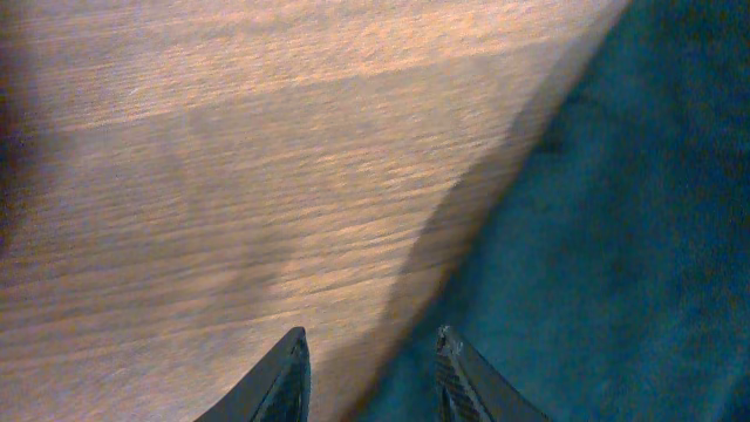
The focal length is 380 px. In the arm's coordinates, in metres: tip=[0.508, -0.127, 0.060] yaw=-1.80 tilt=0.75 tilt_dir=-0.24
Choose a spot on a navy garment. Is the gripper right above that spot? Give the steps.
Navy garment: at (594, 298)
Going straight down, the gripper lands at: (372, 339)
Offset right in the image ≈ 0.097 m
Offset up in the image ≈ 0.016 m
Image right, in the arm's axes = (cos(yaw), sin(yaw)) = (cos(-1.80), sin(-1.80)) = (-0.227, -0.974)
Image up, in the arm's axes = (-sin(yaw), cos(yaw)) = (0.974, -0.227)
Move = offset right · image right + offset up · image up = 0.097 · (-0.227, -0.974) + 0.016 · (0.974, -0.227) = (-0.006, -0.098) m
Goal = tip + move = (0.508, -0.127) + (-0.006, -0.098) = (0.502, -0.225) m
Length of the move = √((-0.006)² + (-0.098)²) = 0.098 m
Lined up (within 0.02 m)? 0.098 ≥ 0.02, so no
